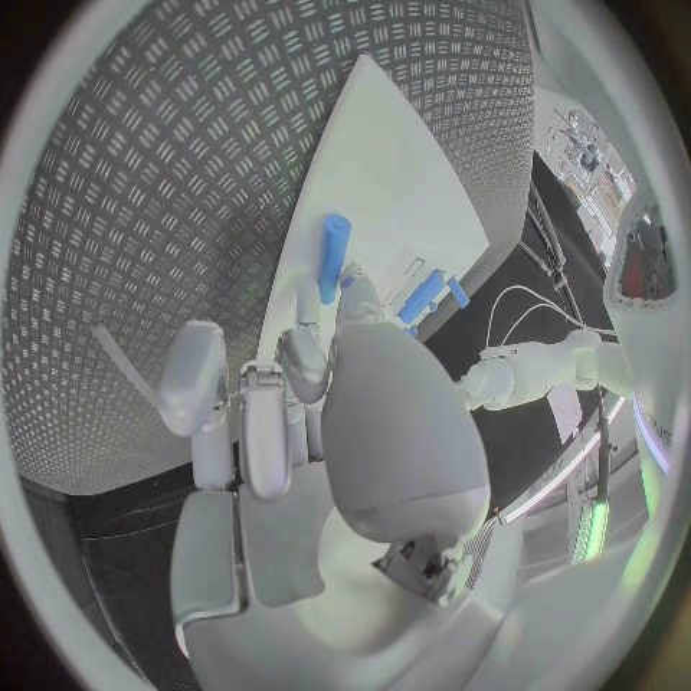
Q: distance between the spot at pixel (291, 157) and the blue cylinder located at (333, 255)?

5 cm

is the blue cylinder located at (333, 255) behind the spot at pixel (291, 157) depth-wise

yes

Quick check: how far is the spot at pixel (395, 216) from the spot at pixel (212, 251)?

12 cm

